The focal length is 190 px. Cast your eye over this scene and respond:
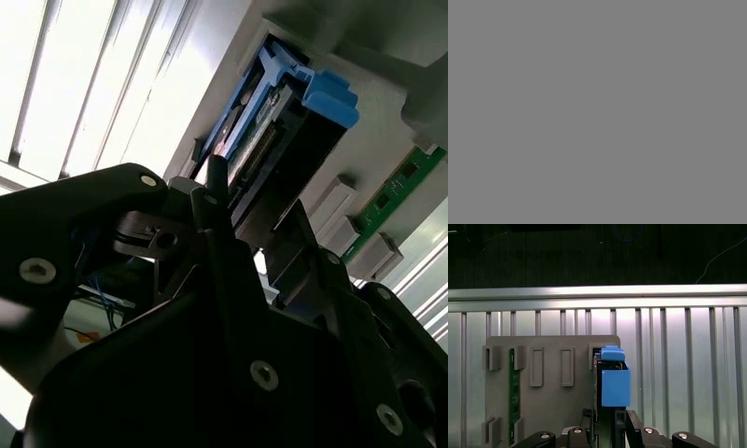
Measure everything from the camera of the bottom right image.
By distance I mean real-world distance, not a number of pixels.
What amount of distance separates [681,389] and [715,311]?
0.136m

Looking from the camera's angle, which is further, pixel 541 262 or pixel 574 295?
pixel 541 262

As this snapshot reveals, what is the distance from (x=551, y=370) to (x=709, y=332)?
25.5 centimetres

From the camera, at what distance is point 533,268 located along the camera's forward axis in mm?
1122

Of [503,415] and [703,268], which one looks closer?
[503,415]

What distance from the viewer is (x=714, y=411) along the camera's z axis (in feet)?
0.949

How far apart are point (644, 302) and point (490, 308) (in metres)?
0.243

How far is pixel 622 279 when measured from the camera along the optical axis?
1122 millimetres

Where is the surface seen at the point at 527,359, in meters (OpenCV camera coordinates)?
(-0.105, 0.032, 0.276)

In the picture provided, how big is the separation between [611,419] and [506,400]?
0.211 metres

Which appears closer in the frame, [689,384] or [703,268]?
[689,384]

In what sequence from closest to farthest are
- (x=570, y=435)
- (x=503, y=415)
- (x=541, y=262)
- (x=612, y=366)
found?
(x=570, y=435) < (x=612, y=366) < (x=503, y=415) < (x=541, y=262)

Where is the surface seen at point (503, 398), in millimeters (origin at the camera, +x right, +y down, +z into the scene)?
(-143, 91, 279)

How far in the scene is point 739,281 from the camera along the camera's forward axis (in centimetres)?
113.7

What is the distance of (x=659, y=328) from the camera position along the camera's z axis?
0.293 meters

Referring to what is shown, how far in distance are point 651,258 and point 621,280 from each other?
0.232 meters

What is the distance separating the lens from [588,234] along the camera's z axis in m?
1.129

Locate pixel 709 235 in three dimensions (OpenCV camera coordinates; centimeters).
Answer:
(69.6, -64.2, 114.4)

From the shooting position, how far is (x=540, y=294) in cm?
29.1

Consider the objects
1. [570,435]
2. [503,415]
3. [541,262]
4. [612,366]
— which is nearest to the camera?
[570,435]

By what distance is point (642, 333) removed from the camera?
29.2 centimetres

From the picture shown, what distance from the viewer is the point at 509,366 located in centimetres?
25.5

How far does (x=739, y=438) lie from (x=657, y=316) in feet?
0.760
